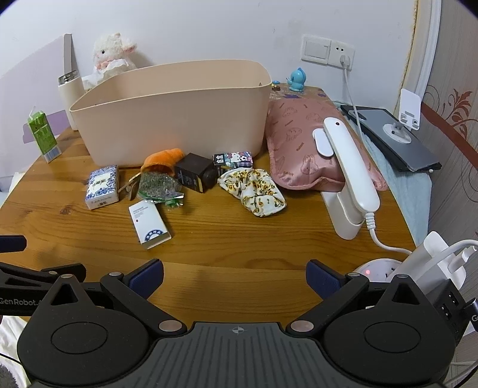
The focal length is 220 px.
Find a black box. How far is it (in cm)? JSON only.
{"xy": [194, 175], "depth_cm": 26.6}
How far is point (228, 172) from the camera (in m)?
0.285
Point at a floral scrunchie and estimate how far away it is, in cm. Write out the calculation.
Location: (254, 191)
Edge pixels: (242, 204), (268, 173)
Apparent size = sqrt((268 - 242)**2 + (204 - 173)**2) = 40 px
Real size ~ 4.9 cm
Depth = focal length * real size / apparent size = 220 * 4.9 / 40 = 26.9 cm
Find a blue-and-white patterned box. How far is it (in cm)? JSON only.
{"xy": [102, 186], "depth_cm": 26.1}
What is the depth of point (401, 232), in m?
0.246
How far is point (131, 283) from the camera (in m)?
0.089
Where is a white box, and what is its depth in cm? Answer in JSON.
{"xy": [149, 224], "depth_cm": 23.2}
